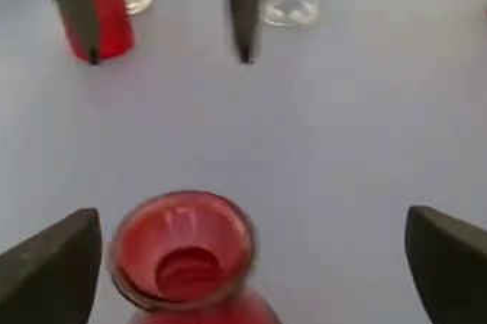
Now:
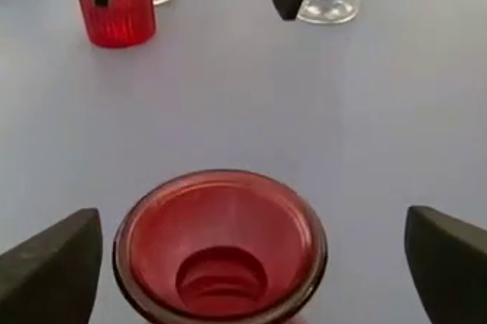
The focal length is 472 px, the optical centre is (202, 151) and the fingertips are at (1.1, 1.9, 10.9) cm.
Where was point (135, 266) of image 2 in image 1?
[123, 267]
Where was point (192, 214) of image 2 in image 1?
[163, 226]
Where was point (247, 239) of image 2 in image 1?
[204, 241]
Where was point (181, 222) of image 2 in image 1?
[156, 231]
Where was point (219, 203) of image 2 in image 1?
[183, 216]
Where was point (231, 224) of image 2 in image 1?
[192, 231]
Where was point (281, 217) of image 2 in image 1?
[226, 224]
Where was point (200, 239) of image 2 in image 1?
[171, 243]
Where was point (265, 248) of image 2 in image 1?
[217, 246]
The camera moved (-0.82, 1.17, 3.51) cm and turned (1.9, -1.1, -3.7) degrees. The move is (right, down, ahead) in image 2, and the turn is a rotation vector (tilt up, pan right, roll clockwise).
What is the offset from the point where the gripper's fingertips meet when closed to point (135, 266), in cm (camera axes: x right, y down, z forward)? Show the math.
Match in image 1: (123, 267)
Lens distortion: small
With the camera's turn undone = (123, 267) rotated by (-1.9, 1.1, 3.7) degrees = (124, 278)
Shift in y = 278 - 266 = 12 px
Pixels from centre = 278 - 151 = 127 px
Depth = (focal length * move down - pixels from centre * move ahead) / shift = (472 * 1.17 - 127 * 3.51) / 12 = (552.24 - 445.77) / 12 = 106.47 / 12 = 8.9 cm
Right of the camera = (x - centre x) * depth / focal length = (135 - 202) * 8.9 / 472 = -1.3 cm
Down from the camera = (y - centre y) * depth / focal length = (266 - 151) * 8.9 / 472 = 2.2 cm
From the fingertips = (right, down, depth) - fingertips = (-1.3, 2.2, 8.9) - (1.1, 1.9, 10.9) = (-2.4, 0.3, -2.0) cm
Is that point where the fingertips would close? maybe
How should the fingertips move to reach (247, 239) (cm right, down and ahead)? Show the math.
Match in image 1: (204, 241)
Lens distortion: small
With the camera's turn undone = (204, 241) rotated by (-1.9, 1.1, 3.7) degrees = (207, 258)
Shift in x = 207 - 247 = -40 px
Pixels from centre = 207 - 202 = 5 px
Depth = (focal length * move right - pixels from centre * move ahead) / shift = (472 * (-0.82) - 5 * 3.51) / (-40) = (-387.04 - 17.55) / (-40) = -404.59 / (-40) = 10.1 cm
Right of the camera = (x - centre x) * depth / focal length = (247 - 202) * 10.1 / 472 = 1.0 cm
Down from the camera = (y - centre y) * depth / focal length = (239 - 151) * 10.1 / 472 = 1.9 cm
From the fingertips = (right, down, depth) - fingertips = (1.0, 1.9, 10.1) - (1.1, 1.9, 10.9) = (-0.1, 0.0, -0.8) cm
Is that point where the fingertips would close? yes
